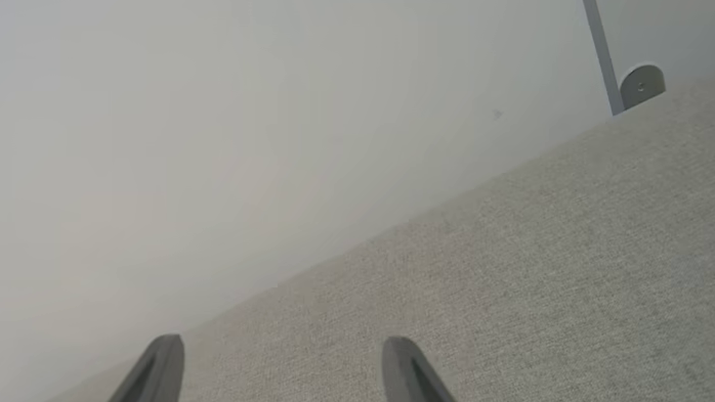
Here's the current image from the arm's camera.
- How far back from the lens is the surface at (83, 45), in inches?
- 17.8 in
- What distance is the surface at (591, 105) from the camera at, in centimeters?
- 52.6 cm
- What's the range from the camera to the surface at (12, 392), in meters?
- 0.639 m
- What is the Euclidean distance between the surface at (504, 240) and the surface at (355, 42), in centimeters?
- 26.5 cm
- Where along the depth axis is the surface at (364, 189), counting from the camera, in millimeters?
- 547 mm
